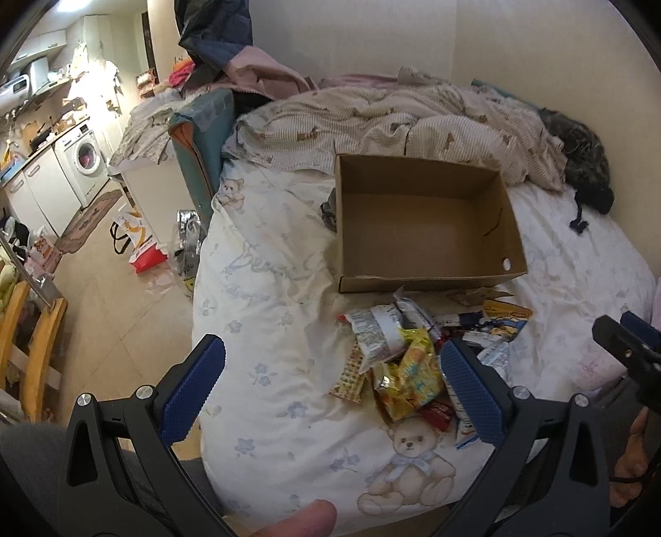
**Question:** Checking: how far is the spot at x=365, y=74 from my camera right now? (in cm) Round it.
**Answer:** 126 centimeters.

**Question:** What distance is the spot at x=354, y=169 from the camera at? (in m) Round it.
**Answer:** 0.37 meters.

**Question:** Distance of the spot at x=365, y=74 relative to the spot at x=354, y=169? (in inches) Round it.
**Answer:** 55 inches.

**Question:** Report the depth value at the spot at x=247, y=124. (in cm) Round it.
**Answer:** 71 centimeters.

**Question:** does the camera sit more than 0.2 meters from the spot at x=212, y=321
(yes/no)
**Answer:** Yes.

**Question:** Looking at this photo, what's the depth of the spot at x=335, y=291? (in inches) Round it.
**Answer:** 15 inches.

